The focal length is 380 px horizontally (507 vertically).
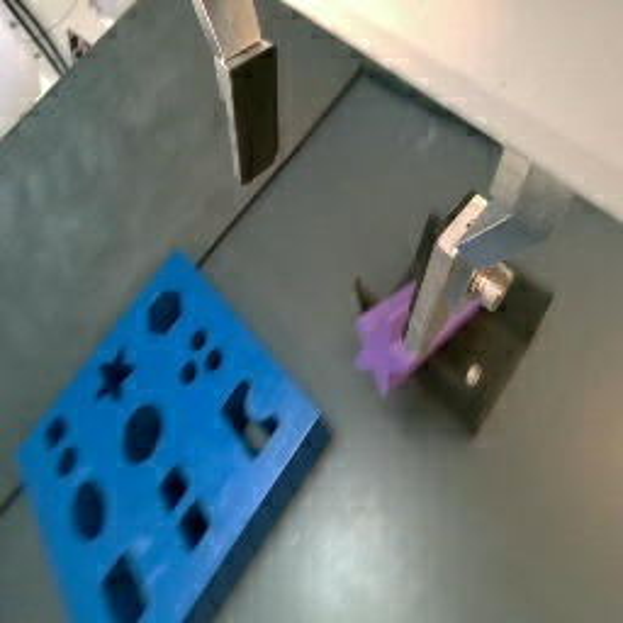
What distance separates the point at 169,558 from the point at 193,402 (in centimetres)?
9.8

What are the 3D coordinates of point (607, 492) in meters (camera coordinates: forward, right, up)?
(0.280, 0.225, -0.099)

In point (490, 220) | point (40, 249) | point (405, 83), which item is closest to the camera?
point (490, 220)

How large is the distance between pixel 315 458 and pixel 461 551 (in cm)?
12.9

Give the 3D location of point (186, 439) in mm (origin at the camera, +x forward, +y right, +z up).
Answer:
(337, -105, -83)

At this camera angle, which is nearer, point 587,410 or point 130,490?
point 587,410

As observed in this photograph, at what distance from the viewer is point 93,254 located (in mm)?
432

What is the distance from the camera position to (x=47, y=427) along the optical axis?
387 mm

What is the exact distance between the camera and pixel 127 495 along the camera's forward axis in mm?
333

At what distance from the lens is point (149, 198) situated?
0.445 m

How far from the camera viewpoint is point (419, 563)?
0.297m

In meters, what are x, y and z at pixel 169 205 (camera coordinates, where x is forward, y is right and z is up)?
(0.453, -0.161, 0.097)

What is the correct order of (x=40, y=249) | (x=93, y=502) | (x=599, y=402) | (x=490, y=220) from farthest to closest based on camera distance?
(x=40, y=249) > (x=93, y=502) > (x=599, y=402) > (x=490, y=220)

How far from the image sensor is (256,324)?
422 mm

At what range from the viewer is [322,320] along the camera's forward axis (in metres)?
0.401

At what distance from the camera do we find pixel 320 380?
1.237 ft

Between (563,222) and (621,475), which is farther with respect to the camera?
(563,222)

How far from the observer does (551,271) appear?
0.353 meters

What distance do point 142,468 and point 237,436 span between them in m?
0.091

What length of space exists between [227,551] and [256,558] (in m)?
0.050

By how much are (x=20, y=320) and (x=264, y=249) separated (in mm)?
273

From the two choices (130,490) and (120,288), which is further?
(120,288)

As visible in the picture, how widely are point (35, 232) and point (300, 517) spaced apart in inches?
14.23
